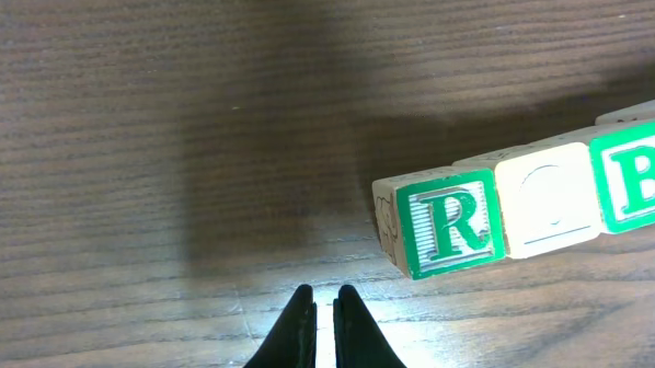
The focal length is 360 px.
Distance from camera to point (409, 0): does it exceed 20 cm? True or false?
false
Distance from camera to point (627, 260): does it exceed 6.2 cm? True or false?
true
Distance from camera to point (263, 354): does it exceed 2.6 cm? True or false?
true
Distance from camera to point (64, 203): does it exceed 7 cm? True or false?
true
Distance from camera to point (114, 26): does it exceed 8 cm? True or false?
true
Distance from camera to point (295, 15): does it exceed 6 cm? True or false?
true
